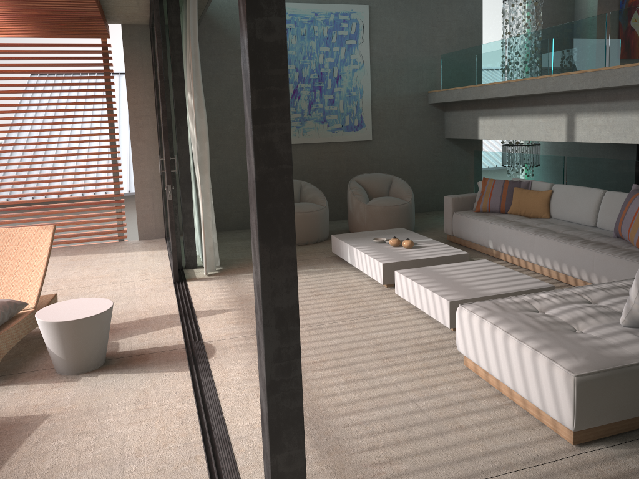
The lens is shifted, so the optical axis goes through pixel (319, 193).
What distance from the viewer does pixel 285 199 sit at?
173 cm

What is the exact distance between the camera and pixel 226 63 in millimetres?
7887

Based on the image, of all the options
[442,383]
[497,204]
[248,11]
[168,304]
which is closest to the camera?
[248,11]

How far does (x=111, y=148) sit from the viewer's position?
7639 mm

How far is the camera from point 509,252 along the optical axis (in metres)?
5.67

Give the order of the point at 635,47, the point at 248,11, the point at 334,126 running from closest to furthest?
the point at 248,11 < the point at 635,47 < the point at 334,126

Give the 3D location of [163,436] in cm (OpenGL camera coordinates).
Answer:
(-80, -124, -281)

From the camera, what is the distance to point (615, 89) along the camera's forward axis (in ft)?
18.8

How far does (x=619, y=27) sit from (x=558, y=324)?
152 inches

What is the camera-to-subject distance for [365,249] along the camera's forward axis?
18.2 feet

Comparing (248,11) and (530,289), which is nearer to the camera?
(248,11)

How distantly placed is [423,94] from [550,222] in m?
3.62

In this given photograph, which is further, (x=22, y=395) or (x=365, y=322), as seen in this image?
(x=365, y=322)

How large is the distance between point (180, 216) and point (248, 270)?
244 centimetres

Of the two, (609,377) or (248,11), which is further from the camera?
(609,377)

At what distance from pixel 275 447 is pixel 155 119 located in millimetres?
6519

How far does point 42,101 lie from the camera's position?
44.3 ft

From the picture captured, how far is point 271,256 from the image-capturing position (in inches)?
68.3

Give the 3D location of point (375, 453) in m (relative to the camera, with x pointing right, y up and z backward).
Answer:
(0.26, -1.21, -2.56)

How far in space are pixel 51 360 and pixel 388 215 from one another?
14.6 ft

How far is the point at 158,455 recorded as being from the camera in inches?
104

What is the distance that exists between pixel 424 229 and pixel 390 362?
4324 mm

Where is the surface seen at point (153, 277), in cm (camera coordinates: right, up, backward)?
(-175, -89, -583)
